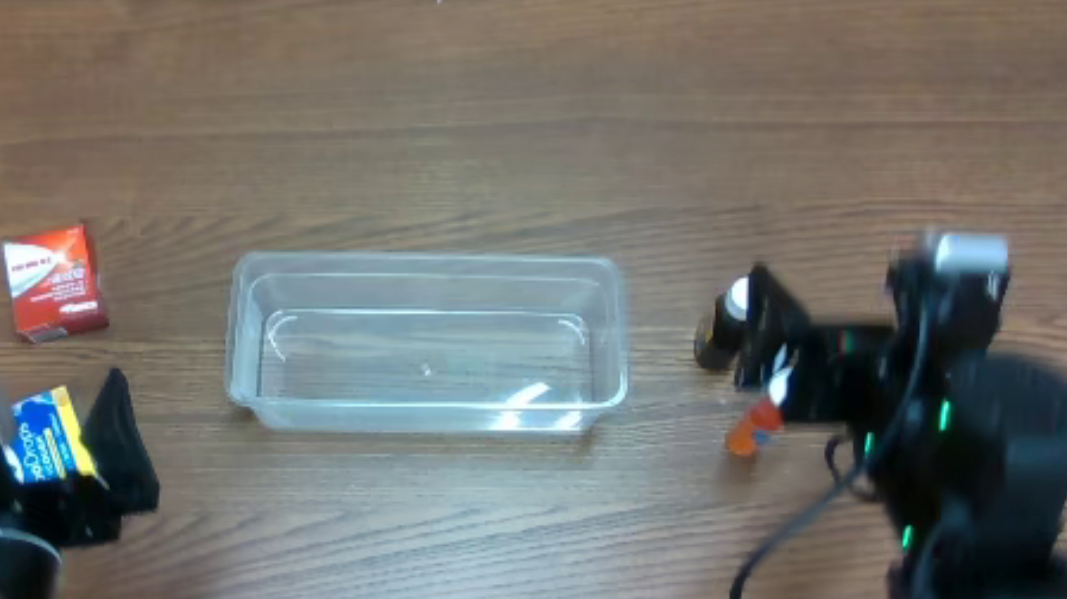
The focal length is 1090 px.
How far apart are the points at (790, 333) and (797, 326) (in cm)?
0.6
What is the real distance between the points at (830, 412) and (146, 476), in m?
0.40
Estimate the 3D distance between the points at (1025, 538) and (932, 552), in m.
0.04
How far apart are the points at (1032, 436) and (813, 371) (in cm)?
14.5
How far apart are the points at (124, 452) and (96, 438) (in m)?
0.02
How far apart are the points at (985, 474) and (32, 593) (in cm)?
46.7
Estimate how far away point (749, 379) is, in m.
0.64
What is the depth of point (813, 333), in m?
0.59
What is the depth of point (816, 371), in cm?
59.9
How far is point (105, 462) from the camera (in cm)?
60.5
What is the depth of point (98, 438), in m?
0.59
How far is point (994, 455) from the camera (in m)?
0.48
